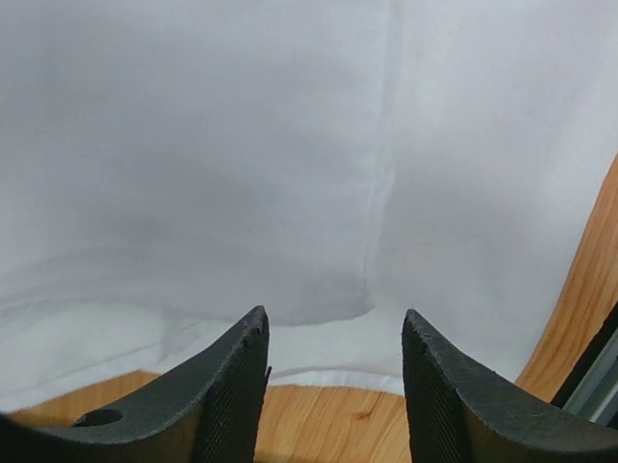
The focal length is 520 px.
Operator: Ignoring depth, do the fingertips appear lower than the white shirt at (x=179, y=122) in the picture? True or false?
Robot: True.
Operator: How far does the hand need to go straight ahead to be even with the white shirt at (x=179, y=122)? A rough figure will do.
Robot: 7 cm forward.
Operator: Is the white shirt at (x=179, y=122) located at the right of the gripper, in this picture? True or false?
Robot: false
